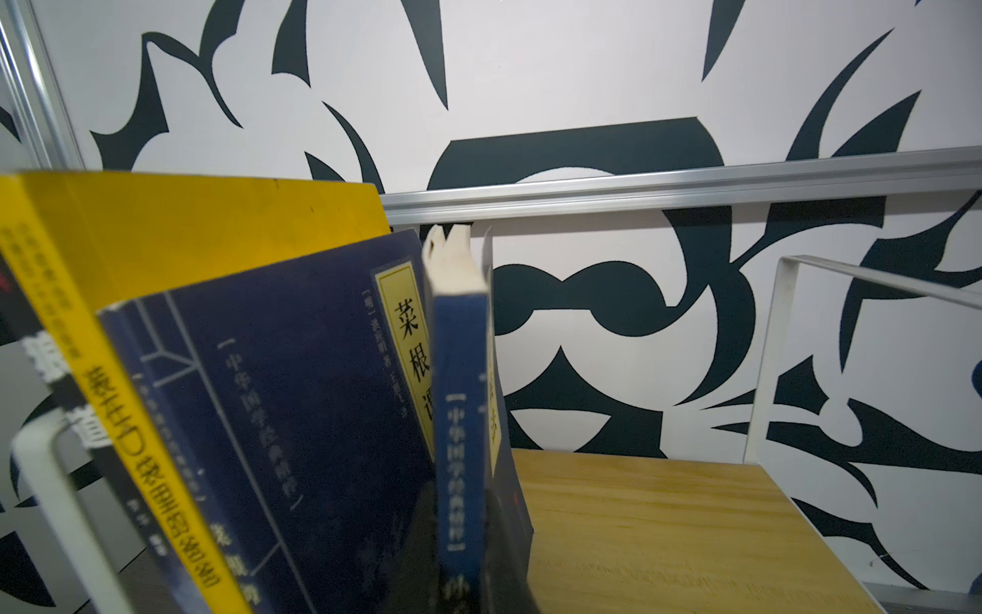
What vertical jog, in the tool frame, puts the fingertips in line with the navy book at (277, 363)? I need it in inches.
Up: 1.2 in.
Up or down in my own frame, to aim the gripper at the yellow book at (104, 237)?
Up.
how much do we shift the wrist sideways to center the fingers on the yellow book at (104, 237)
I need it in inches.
Left: 3.3 in.
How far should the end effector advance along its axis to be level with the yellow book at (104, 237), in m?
0.012 m.
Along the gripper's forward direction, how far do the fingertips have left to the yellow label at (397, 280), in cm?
8.7 cm.
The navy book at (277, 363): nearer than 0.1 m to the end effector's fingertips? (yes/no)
Yes.
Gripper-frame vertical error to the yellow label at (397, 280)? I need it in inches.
Up: 1.1 in.
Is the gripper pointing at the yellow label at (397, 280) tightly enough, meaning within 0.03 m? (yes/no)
No.
